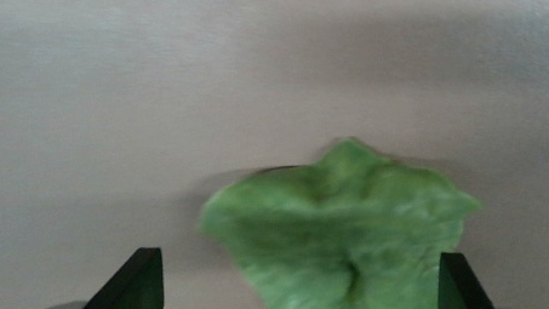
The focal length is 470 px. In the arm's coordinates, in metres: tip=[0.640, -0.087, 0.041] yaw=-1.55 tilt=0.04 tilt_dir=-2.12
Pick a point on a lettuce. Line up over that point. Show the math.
Lettuce: at (346, 256)
Spot straight below the gripper: (304, 232)
Error right in the picture ≈ 0.019 m
Error up in the picture ≈ -0.013 m
Picture right, in the arm's axes = (cos(yaw), sin(yaw)) = (cos(-1.55), sin(-1.55)) = (0.021, -1.000)
Picture up, in the arm's axes = (-sin(yaw), cos(yaw)) = (1.000, 0.021)
Move = error right * picture right + error up * picture up = 0.019 * (0.021, -1.000) + (-0.013) * (1.000, 0.021) = (-0.013, -0.019) m
New position = tip + move = (0.640, -0.087) + (-0.013, -0.019) = (0.627, -0.106) m
Length of the move = sqrt((-0.013)^2 + (-0.019)^2) = 0.023 m
Lined up before the move (within 0.02 m)? 0.023 >= 0.02, so no
